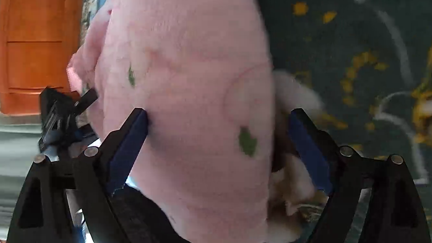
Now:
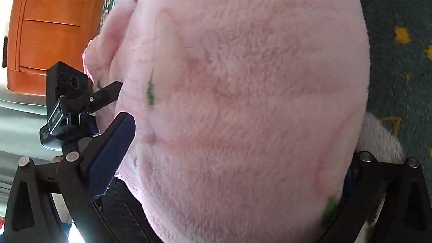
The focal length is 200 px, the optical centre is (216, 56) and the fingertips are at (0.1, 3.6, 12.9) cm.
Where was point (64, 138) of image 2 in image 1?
[57, 144]
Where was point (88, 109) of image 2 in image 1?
[75, 111]
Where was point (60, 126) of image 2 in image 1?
[53, 130]
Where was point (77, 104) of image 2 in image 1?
[66, 109]
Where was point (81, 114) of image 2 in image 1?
[69, 118]
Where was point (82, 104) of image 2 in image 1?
[70, 108]
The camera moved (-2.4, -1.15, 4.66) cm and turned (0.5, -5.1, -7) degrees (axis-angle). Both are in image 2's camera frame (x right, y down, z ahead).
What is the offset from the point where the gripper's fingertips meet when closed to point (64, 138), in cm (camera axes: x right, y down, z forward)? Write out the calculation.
Same point in image 1: (57, 144)
Lens distortion: too large to triangulate
Estimated depth ≈ 18.6 cm
Right of the camera ≈ -19.8 cm
Down from the camera ≈ 10.5 cm
Offset = (right, down, depth) - fingertips = (-19.8, 10.5, 18.6) - (0.1, 3.6, 12.9) = (-19.9, 6.9, 5.7) cm
Between the fingers? no
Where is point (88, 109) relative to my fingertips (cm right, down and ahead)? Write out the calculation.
Same point in image 1: (75, 111)
Lens distortion: too large to triangulate
Estimated depth ≈ 18.2 cm
Right of the camera ≈ -14.2 cm
Down from the camera ≈ 5.8 cm
Offset = (right, down, depth) - fingertips = (-14.2, 5.8, 18.2) - (0.1, 3.6, 12.9) = (-14.3, 2.2, 5.3) cm
Between the fingers? no
